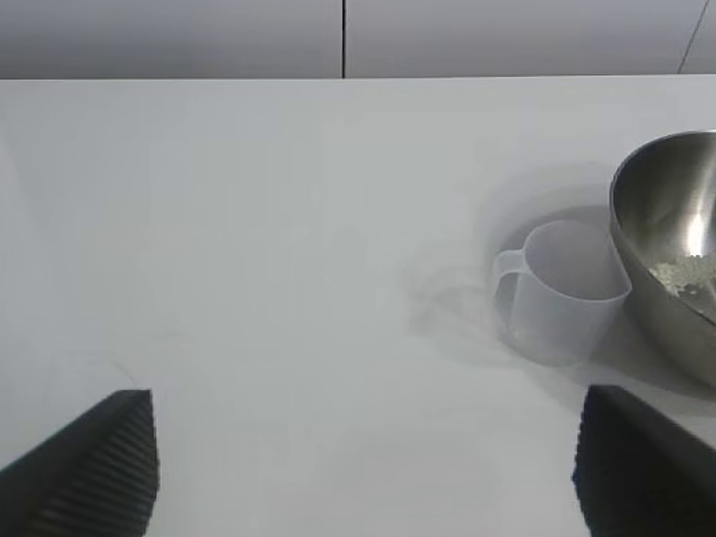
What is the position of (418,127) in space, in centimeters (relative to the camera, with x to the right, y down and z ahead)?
(5.5, -12.7, 62.9)

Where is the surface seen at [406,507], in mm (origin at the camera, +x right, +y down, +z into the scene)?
(27, 133, 386)

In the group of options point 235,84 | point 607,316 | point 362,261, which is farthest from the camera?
point 235,84

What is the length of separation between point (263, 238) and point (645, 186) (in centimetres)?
28.2

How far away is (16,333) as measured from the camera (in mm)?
461

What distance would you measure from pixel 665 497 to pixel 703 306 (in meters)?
0.446

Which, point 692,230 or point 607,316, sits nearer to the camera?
point 607,316

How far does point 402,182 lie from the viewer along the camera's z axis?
0.577 metres

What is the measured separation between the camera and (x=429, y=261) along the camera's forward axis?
51.7cm

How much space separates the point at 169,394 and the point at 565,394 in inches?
9.78

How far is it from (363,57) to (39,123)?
345 mm

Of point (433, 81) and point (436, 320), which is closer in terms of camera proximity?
point (436, 320)

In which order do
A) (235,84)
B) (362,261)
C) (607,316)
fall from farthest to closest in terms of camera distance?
1. (235,84)
2. (362,261)
3. (607,316)

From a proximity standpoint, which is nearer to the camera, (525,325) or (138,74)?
(525,325)

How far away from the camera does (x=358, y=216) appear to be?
0.547 meters

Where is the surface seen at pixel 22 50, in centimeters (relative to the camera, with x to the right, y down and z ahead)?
(-34.8, -22.6, 73.9)

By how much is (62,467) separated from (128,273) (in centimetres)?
42.8

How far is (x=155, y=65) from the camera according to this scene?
0.764 meters

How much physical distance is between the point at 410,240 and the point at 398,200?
4.6 cm

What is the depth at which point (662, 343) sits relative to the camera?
0.433m

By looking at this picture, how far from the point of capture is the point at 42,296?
483 mm

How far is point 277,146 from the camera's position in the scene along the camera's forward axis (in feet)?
1.981

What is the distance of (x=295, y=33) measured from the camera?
2.462 feet
